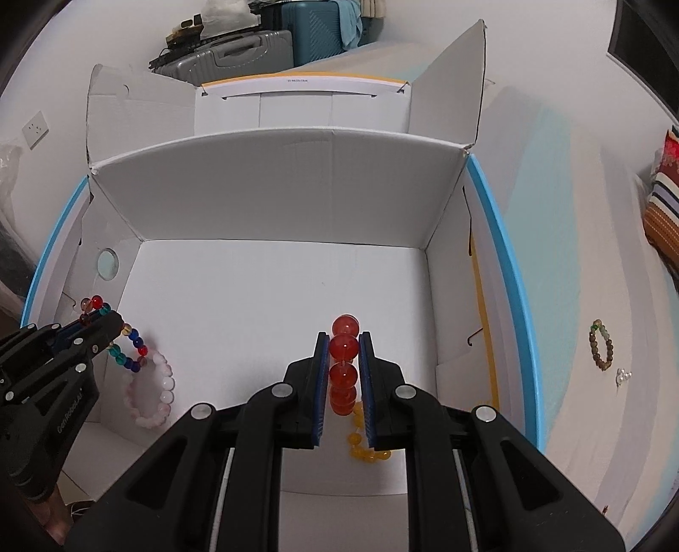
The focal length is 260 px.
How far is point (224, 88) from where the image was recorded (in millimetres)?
299

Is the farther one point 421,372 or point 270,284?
point 270,284

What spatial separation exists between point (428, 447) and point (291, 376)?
2.07 inches

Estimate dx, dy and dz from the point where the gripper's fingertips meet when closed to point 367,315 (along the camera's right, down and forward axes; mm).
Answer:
(16, -4, 86)

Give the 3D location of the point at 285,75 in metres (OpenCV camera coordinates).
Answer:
(-0.092, -0.302, 0.301)

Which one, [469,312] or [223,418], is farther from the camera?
[469,312]

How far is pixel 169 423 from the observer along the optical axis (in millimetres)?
158

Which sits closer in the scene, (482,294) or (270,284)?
(482,294)

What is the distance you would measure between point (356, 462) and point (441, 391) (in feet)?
0.27

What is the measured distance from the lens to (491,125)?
0.48 metres

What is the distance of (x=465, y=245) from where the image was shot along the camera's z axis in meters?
0.16

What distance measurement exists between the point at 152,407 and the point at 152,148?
21.6cm

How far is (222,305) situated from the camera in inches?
8.40

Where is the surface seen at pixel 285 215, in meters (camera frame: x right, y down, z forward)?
(-0.053, -0.052, 0.217)

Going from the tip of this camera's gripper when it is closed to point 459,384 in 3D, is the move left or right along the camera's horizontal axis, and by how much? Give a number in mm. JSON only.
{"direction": "right", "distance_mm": 73}

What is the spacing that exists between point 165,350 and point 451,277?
0.25 meters

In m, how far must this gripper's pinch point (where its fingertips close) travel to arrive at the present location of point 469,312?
0.08

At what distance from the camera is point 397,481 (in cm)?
15.0

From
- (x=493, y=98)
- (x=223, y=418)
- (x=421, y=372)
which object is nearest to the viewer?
(x=223, y=418)

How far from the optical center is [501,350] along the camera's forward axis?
0.11 meters

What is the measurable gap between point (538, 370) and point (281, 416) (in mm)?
102

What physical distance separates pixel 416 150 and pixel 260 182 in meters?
0.12

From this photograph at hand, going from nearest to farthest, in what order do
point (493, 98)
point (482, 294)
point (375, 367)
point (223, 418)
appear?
1. point (223, 418)
2. point (375, 367)
3. point (482, 294)
4. point (493, 98)

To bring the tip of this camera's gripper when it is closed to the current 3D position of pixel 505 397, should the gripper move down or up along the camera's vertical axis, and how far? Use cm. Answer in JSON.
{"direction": "down", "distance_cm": 2.0}

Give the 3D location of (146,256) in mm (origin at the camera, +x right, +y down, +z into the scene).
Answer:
(-229, -23, 234)

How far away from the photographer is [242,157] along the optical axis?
163 millimetres

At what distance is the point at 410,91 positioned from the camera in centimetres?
31.2
